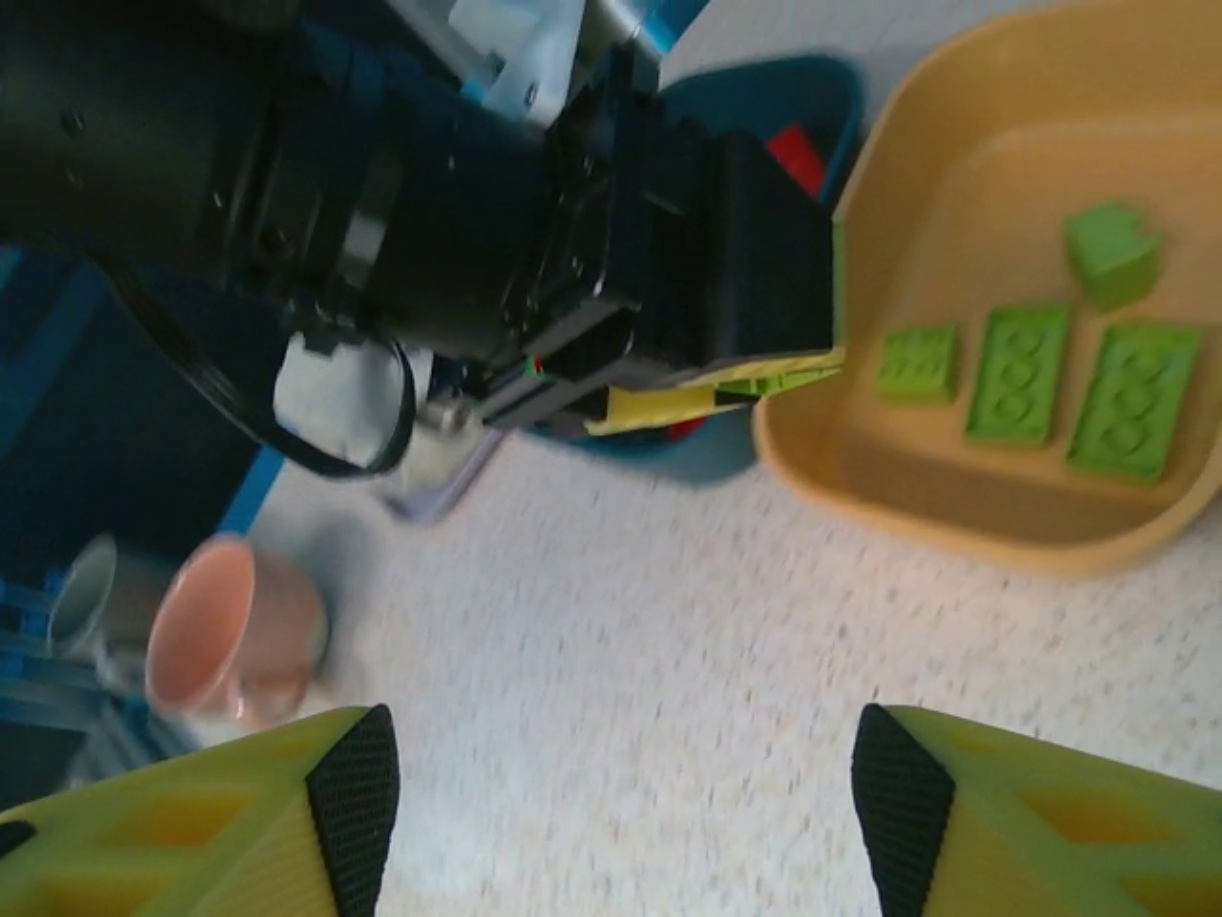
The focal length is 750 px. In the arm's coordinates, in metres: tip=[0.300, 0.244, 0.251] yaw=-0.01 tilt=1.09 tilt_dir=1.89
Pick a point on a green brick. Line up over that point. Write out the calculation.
Green brick: pixel (1142, 367)
Where the gripper would land: (983, 846)
Error right in the picture ≈ 0.100 m
Error up in the picture ≈ 0.163 m
Picture right, in the arm's axes = (cos(yaw), sin(yaw)) = (cos(-0.01), sin(-0.01)) = (1.000, -0.010)
Picture up, in the arm's axes = (-sin(yaw), cos(yaw)) = (0.010, 1.000)
Move = error right · picture right + error up · picture up = 0.100 · (1.000, -0.010) + 0.163 · (0.010, 1.000) = (0.102, 0.162) m
Goal = tip + move = (0.300, 0.244) + (0.102, 0.162) = (0.402, 0.406) m
Distance to move = √(0.102² + 0.162²) = 0.191 m
Lined up before moving (within 0.02 m)? 0.191 ≥ 0.02, so no
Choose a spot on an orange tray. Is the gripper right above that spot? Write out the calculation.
Orange tray: pixel (1051, 113)
Where the gripper would land: (983, 846)
Error right in the picture ≈ 0.109 m
Error up in the picture ≈ 0.307 m
Picture right, in the arm's axes = (cos(yaw), sin(yaw)) = (cos(-0.01), sin(-0.01)) = (1.000, -0.010)
Picture up, in the arm's axes = (-sin(yaw), cos(yaw)) = (0.010, 1.000)
Move = error right · picture right + error up · picture up = 0.109 · (1.000, -0.010) + 0.307 · (0.010, 1.000) = (0.112, 0.306) m
Goal = tip + move = (0.300, 0.244) + (0.112, 0.306) = (0.412, 0.550) m
Distance to move = √(0.112² + 0.306²) = 0.326 m
Lined up (within 0.02 m)? 0.326 ≥ 0.02, so no
